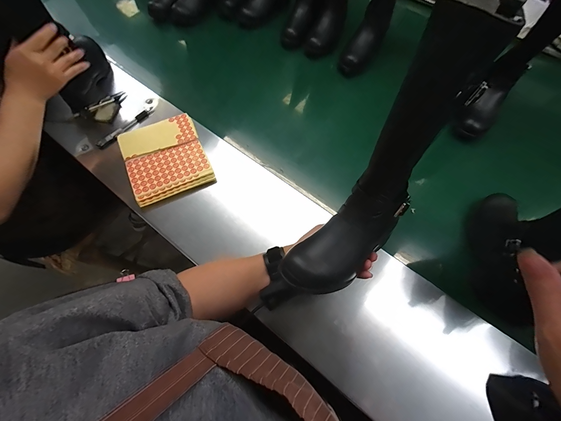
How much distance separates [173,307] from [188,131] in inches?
15.05

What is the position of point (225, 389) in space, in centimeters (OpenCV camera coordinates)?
(-5.1, 16.7, 23.3)

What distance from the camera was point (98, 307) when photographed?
23.3 centimetres

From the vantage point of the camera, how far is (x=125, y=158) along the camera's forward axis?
52.2 centimetres

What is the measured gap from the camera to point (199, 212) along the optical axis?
505 mm

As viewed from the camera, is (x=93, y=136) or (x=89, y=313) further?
(x=93, y=136)

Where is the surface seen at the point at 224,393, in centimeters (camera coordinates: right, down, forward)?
(-5.0, 16.5, 22.4)

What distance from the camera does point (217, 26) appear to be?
2.830 feet

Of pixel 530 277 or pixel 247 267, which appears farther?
pixel 247 267

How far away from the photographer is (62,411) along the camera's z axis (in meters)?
0.166

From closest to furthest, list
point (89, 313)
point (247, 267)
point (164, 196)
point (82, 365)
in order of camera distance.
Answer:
point (82, 365) → point (89, 313) → point (247, 267) → point (164, 196)

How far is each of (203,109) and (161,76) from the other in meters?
0.185

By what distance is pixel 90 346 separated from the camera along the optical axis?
7.85 inches

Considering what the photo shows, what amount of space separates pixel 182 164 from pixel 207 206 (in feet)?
0.355

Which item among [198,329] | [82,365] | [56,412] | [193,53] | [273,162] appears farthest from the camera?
[193,53]

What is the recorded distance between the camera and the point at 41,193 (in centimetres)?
60.9

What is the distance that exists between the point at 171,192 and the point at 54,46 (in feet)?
1.241

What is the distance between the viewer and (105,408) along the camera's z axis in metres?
0.173

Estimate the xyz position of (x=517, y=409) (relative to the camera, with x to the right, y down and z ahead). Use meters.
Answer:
(0.195, 0.164, 0.205)

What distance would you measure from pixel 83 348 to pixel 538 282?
342mm

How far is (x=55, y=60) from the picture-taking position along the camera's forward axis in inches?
19.76

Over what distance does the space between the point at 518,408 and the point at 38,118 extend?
0.810 meters

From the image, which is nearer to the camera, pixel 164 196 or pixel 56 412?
pixel 56 412
